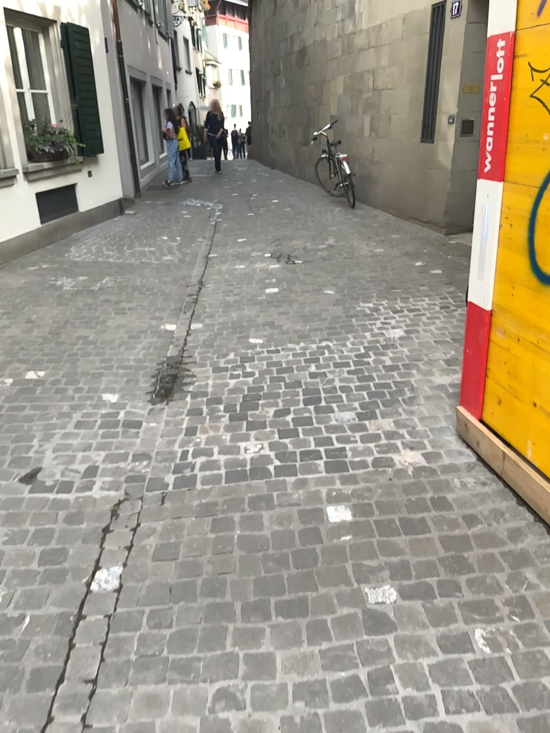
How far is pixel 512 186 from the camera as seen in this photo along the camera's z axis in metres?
2.22

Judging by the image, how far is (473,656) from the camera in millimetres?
1730

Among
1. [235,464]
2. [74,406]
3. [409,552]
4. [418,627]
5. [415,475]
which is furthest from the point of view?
[74,406]

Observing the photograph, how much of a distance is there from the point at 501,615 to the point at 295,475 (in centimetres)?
101

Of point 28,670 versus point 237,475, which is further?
point 237,475

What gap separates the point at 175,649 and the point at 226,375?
1937 millimetres

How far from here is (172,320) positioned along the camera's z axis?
4520 mm

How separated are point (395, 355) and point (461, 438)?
1.03 metres

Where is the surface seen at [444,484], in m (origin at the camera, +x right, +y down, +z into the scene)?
(0.69, 0.51, 2.48)

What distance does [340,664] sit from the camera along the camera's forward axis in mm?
1736

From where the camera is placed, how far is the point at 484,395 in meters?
2.64

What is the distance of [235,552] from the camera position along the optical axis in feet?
7.22

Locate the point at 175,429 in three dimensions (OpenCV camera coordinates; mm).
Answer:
(-492, 353, 3055)

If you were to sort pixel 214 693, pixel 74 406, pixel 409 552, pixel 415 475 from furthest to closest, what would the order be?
pixel 74 406, pixel 415 475, pixel 409 552, pixel 214 693

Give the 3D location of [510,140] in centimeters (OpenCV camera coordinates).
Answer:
(84, -77, 218)

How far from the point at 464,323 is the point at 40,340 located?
2.87 m

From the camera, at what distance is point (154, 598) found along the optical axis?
203 cm

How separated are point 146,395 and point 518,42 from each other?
240 cm

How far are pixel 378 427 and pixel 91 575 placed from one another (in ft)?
4.75

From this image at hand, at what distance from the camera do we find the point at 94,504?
2.51 metres

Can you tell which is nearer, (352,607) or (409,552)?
(352,607)

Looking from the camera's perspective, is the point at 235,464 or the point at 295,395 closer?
the point at 235,464

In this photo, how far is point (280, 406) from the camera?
320cm
